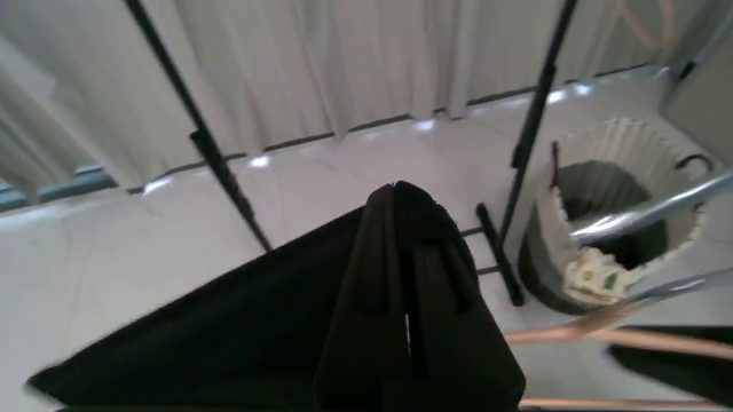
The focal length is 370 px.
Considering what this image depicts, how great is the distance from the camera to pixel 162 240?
147.8 cm

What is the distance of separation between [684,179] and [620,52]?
3.932 feet

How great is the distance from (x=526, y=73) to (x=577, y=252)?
1.219m

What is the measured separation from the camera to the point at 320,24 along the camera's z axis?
1.365 metres

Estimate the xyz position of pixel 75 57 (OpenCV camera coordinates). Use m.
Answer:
(-0.973, -0.507, 1.233)

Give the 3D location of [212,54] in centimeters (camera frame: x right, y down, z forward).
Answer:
(-56.0, -56.6, 135.6)

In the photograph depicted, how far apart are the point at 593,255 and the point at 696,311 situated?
68.0 centimetres

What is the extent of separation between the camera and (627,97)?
175.1cm

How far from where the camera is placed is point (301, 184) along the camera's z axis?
159.2cm

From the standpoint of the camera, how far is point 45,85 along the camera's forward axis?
1209mm

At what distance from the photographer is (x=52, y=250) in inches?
58.57

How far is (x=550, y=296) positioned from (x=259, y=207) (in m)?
1.109

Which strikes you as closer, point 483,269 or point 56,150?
point 483,269

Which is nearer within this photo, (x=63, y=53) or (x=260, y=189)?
(x=63, y=53)

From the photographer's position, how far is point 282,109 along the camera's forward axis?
1622mm

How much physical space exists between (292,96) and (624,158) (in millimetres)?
1231

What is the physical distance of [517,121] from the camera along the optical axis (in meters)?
1.709

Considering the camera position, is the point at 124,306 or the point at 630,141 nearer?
the point at 630,141

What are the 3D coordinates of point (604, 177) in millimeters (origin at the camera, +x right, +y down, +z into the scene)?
(757, -96, 1168)

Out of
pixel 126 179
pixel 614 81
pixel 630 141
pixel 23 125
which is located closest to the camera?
pixel 630 141

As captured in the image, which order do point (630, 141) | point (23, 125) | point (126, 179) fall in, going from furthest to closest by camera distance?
point (126, 179) → point (23, 125) → point (630, 141)

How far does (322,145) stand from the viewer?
5.644ft

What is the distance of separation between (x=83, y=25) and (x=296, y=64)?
2.282ft
